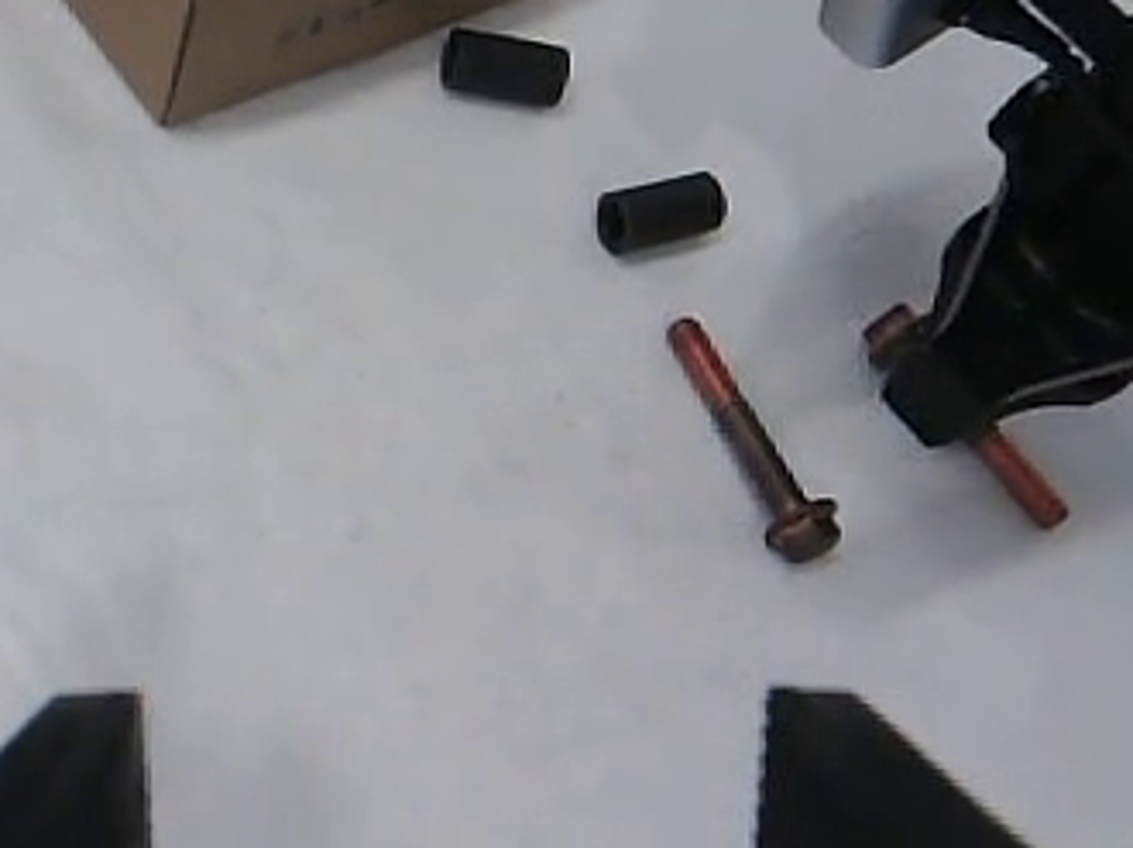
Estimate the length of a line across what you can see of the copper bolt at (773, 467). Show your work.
Actual size ≈ 6.2 cm
Edge pixels: (716, 348), (818, 558)
Size in pixels = √((818 - 716)² + (558 - 348)²) = 233 px
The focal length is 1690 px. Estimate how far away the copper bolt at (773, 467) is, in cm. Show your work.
Depth = focal length · actual size / size in pixels = 1690 · 6.2 / 233 = 45.0 cm
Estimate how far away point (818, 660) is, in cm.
41.9
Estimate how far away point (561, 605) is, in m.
0.406
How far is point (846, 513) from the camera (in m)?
0.445
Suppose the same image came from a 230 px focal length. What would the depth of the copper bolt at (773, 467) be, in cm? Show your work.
Depth = focal length · actual size / size in pixels = 230 · 6.2 / 233 = 6.1 cm
